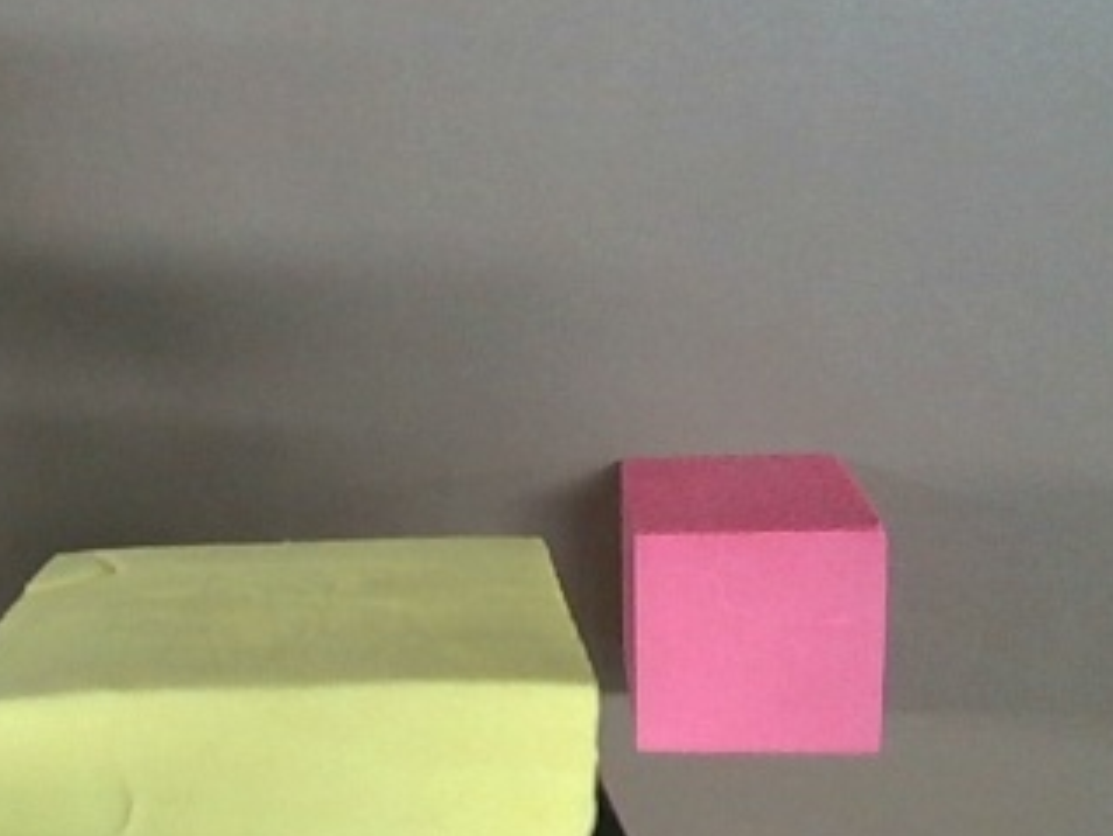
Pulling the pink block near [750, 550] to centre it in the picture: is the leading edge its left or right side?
Left.
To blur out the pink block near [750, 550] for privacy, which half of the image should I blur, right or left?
Right.
